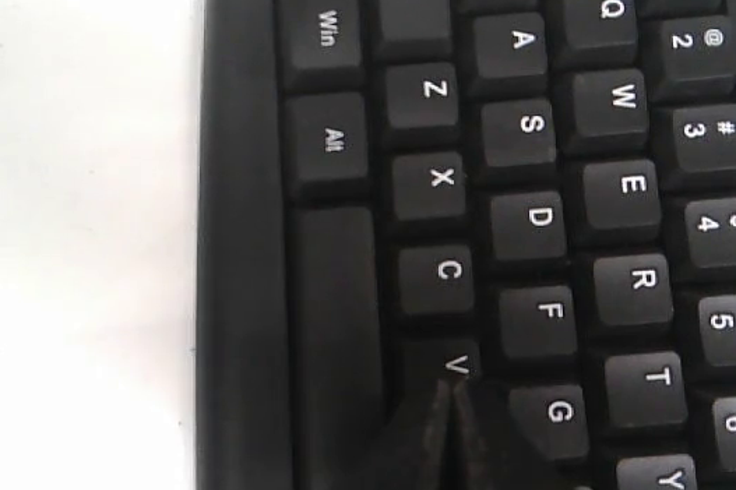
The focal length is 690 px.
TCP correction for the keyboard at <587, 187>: right: 28 millimetres, up: 41 millimetres
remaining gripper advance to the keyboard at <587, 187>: 34 millimetres
